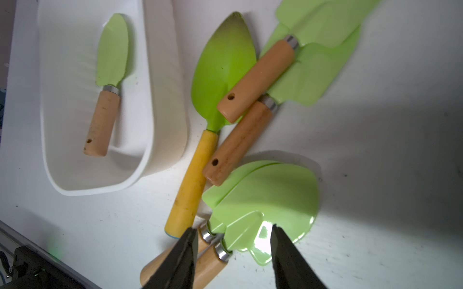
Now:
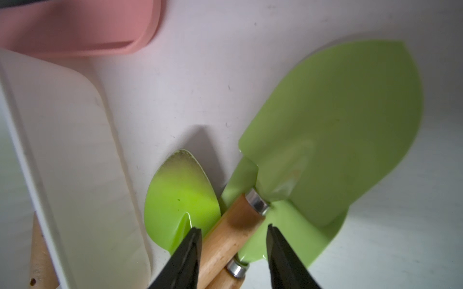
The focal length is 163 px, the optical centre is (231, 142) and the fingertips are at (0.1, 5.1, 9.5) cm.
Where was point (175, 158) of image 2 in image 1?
[228, 21]
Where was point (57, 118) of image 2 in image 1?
out of view
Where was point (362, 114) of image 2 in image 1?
out of view
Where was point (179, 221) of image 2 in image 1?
[219, 89]
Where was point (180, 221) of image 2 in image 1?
[220, 90]
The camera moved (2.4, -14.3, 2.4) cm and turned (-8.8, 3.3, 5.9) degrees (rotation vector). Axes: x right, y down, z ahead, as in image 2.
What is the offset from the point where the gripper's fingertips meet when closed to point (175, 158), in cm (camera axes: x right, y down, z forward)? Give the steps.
Same point in image 1: (228, 21)
Lens distortion: small
Without the rotation = (228, 21) rotated by (8.8, -3.3, -5.9) degrees = (202, -22)
Parallax in y = -22 - 158 = -180 px
Pixels from centre = -22 - 142 = -164 px
Depth = (focal length * move down - pixels from centre * move ahead) / parallax = (163 * (-14.3) - (-164) * 2.4) / (-180) = (-2330.9 - (-393.6)) / (-180) = -1937.3 / (-180) = 10.8 cm
Right of the camera = (x - centre x) * depth / focal length = (175 - 231) * 10.8 / 163 = -3.7 cm
Down from the camera = (y - centre y) * depth / focal length = (158 - 142) * 10.8 / 163 = 1.1 cm
From the fingertips = (right, down, depth) - fingertips = (-3.7, 1.1, 10.8) - (0.1, 5.1, 9.5) = (-3.8, -4.0, 1.3) cm
Would closing now pinch that exact spot? no
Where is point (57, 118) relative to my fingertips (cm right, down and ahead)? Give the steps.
Same point in image 1: out of view, so can't triangulate
Depth: about 12.1 cm
Right of the camera = (x - centre x) * depth / focal length = (57 - 231) * 12.1 / 163 = -12.9 cm
Down from the camera = (y - centre y) * depth / focal length = (118 - 142) * 12.1 / 163 = -1.8 cm
From the fingertips = (right, down, depth) - fingertips = (-12.9, -1.8, 12.1) - (0.1, 5.1, 9.5) = (-13.0, -6.9, 2.6) cm
Would closing now pinch that exact spot? no
